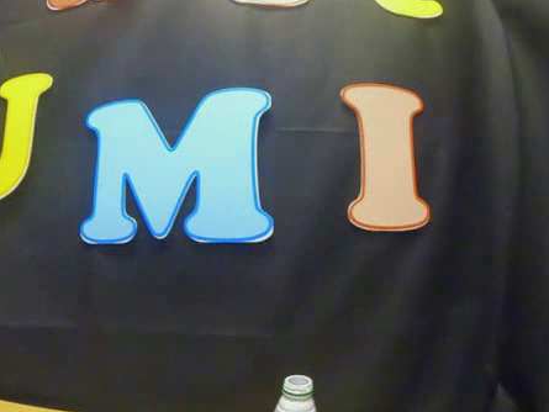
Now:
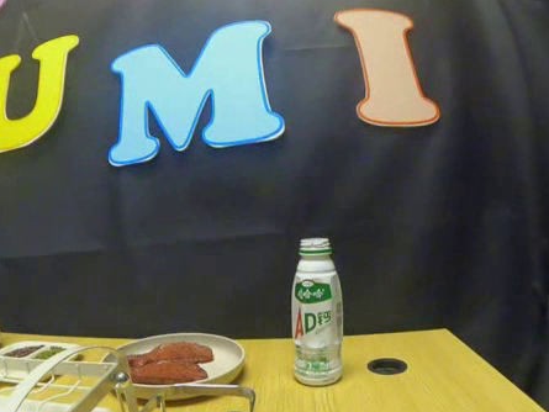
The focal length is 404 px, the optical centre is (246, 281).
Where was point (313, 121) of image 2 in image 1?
[302, 218]
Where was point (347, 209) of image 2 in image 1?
[324, 313]
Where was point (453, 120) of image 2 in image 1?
[441, 218]
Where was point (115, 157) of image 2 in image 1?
[88, 233]
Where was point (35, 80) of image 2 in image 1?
[1, 124]
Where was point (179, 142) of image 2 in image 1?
[158, 229]
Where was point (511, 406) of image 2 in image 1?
out of view
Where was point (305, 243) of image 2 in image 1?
[289, 384]
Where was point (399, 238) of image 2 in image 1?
[368, 338]
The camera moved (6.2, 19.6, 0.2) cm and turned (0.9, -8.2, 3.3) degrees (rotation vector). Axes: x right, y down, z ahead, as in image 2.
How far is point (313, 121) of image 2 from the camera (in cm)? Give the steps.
In image 1: (302, 218)
Lens distortion: too large to triangulate
Depth ~ 62.9 cm
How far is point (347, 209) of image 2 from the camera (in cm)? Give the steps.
In image 1: (324, 313)
Lens distortion: too large to triangulate
Depth ~ 64.8 cm
